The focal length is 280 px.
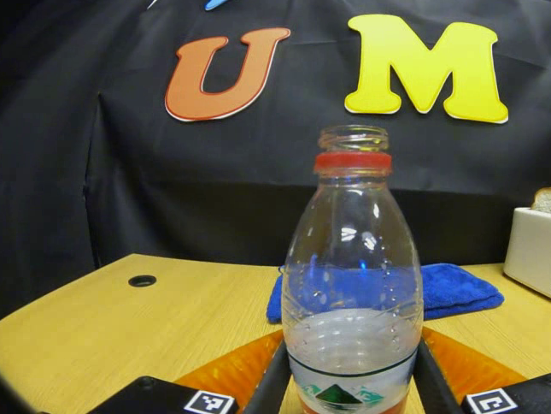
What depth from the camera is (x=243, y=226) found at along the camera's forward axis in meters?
0.54

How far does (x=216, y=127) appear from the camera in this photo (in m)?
0.54

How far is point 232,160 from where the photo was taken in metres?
0.53

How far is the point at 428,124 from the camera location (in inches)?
16.77

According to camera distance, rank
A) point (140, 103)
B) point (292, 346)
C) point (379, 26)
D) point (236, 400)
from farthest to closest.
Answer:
point (140, 103) > point (379, 26) > point (292, 346) > point (236, 400)

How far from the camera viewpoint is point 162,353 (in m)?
0.23

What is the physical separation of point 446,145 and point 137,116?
695 millimetres

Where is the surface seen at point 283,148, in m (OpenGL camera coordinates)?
(0.011, 0.125, -0.506)

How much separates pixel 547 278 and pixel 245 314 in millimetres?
477

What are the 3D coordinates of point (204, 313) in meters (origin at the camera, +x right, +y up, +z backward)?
(-0.105, -0.158, -0.337)

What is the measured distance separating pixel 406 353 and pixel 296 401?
0.494 feet

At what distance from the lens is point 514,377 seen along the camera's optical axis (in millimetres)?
50

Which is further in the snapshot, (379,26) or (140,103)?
(140,103)

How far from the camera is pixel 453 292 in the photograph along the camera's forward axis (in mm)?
300

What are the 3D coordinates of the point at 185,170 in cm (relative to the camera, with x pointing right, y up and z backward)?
(-19.4, 8.6, -55.1)

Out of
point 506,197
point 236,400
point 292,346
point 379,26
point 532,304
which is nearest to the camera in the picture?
point 236,400

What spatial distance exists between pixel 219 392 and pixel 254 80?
591 mm

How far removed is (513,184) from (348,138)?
51.1cm

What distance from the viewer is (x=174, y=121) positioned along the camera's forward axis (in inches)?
22.07

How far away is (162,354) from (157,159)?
462 mm

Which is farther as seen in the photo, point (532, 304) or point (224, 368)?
point (532, 304)

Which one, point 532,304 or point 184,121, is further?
point 184,121

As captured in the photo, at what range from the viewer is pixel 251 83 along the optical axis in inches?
20.91
